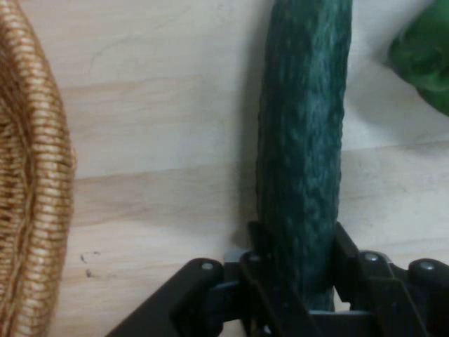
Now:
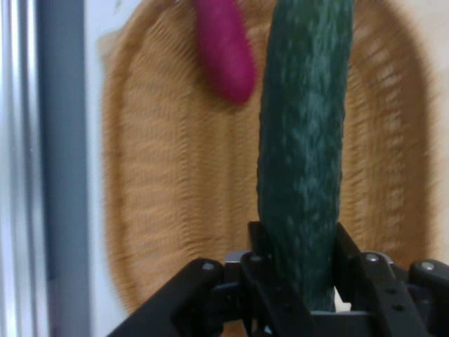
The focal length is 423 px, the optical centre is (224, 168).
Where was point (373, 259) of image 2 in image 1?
on the gripper
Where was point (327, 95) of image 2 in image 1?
moved
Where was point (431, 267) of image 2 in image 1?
on the gripper
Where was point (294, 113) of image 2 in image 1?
moved
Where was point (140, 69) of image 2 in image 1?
out of view
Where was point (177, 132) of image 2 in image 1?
out of view
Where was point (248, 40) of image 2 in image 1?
out of view
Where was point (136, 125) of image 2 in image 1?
out of view
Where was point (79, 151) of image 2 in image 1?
out of view
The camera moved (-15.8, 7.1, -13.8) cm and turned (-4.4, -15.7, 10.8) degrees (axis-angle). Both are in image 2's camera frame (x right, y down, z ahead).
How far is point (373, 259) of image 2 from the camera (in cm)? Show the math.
In image 1: it moves with the camera, so can't triangulate
Depth ≈ 13.3 cm
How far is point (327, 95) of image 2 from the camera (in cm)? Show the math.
In image 1: it moved, so can't triangulate
Depth ≈ 14.6 cm
